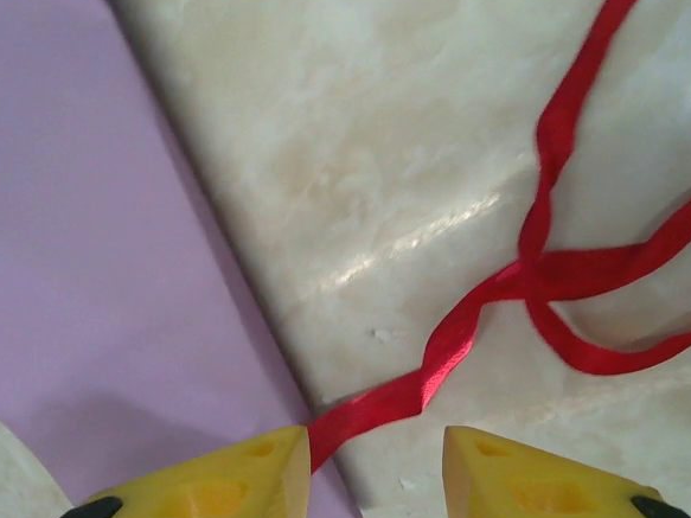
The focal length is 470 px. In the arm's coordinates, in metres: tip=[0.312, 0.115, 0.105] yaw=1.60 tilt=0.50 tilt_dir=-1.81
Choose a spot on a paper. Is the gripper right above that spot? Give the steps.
Paper: at (100, 280)
Where the gripper would land: (491, 297)
Error right in the picture ≈ -0.194 m
Error up in the picture ≈ -0.015 m, after correcting for the viewing angle (in raw pixels, the point is above the landing spot)
Picture right, in the arm's axes = (cos(yaw), sin(yaw)) = (cos(1.60), sin(1.60)) = (-0.029, 1.000)
Picture up, in the arm's axes = (-sin(yaw), cos(yaw)) = (-1.000, -0.029)
Move = error right · picture right + error up · picture up = -0.194 · (-0.029, 1.000) + (-0.015) · (-1.000, -0.029) = (0.021, -0.194) m
Target = tip + move = (0.312, 0.115) + (0.021, -0.194) = (0.333, -0.079) m
Distance to move = √(0.021² + (-0.194)²) = 0.195 m
Lined up (within 0.02 m)? 0.195 ≥ 0.02, so no
